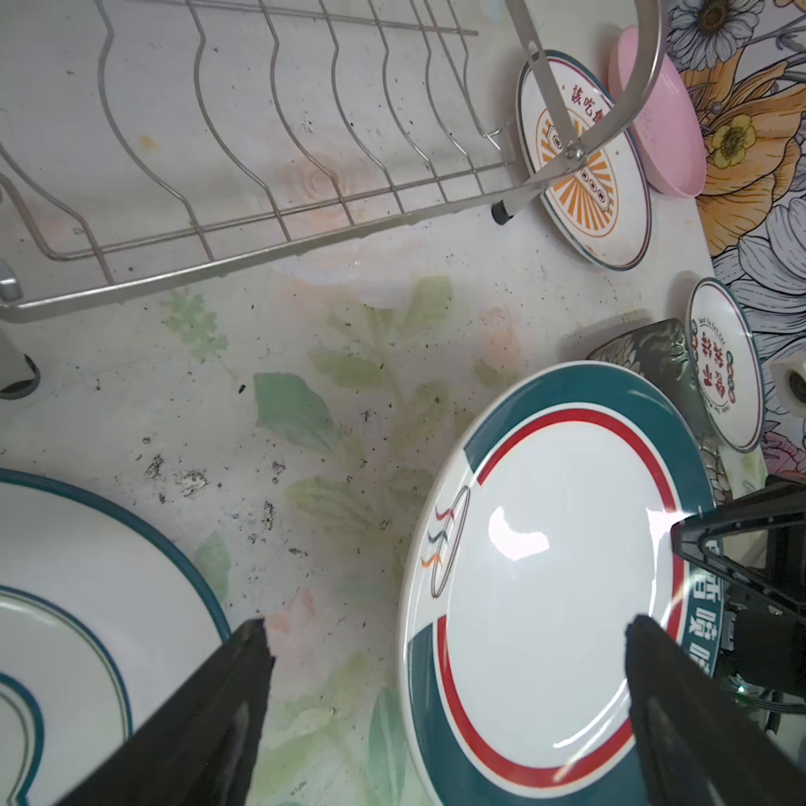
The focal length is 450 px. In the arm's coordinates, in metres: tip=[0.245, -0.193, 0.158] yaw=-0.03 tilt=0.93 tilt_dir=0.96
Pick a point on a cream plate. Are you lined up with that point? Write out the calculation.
Cream plate: pixel (541, 555)
Spot straight below the gripper: (253, 582)
Gap right in the picture ≈ 0.103 m
Gap up in the picture ≈ 0.011 m
Picture right, in the arm's axes = (cos(yaw), sin(yaw)) = (cos(-0.03), sin(-0.03)) = (1.000, -0.030)
Picture up, in the arm's axes = (-sin(yaw), cos(yaw)) = (0.030, 1.000)
Move = gap right × picture right + gap up × picture up = 0.103 × (1.000, -0.030) + 0.011 × (0.030, 1.000) = (0.103, 0.008) m
New position = tip + move = (0.245, -0.193) + (0.103, 0.008) = (0.348, -0.185) m
Length of the move = √(0.103² + 0.008²) = 0.103 m
Lined up (within 0.02 m)? 0.103 ≥ 0.02, so no
